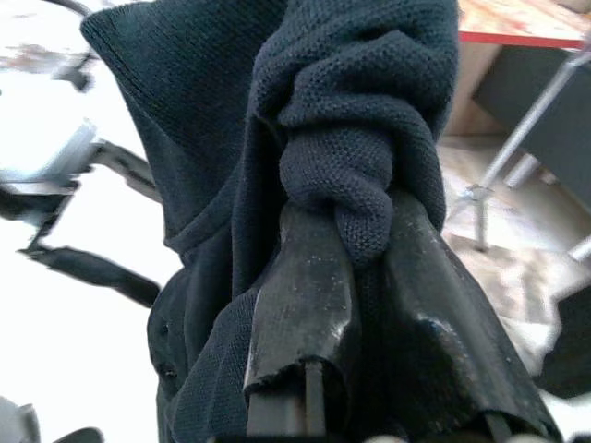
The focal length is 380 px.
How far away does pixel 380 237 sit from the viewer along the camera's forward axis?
0.062m

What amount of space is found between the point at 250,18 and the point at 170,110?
30 mm

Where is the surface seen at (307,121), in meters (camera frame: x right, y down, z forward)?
(0.002, -0.017, 0.065)

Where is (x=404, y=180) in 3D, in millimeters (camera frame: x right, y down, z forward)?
(22, -7, 75)

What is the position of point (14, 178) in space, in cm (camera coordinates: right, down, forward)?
(-13.8, -1.9, 18.2)

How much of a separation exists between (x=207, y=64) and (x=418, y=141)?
0.052 m

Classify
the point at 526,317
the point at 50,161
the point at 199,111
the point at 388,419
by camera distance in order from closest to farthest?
the point at 388,419 → the point at 199,111 → the point at 50,161 → the point at 526,317

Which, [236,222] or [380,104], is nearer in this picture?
[380,104]

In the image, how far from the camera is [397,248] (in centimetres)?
6.1

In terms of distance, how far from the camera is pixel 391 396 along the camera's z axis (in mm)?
61

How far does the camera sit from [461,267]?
0.063m

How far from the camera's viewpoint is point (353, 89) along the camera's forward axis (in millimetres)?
63

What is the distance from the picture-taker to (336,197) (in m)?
0.063

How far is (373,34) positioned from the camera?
6.4 cm

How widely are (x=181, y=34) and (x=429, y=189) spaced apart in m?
0.065

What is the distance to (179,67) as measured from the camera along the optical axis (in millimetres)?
87

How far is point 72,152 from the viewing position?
7.82 inches

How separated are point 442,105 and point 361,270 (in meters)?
0.036

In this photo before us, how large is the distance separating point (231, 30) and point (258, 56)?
0.019 m

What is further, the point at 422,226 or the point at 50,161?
the point at 50,161

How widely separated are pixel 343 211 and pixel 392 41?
2.9 cm

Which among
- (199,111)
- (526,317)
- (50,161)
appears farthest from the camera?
(526,317)

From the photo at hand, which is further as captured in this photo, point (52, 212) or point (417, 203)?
point (52, 212)
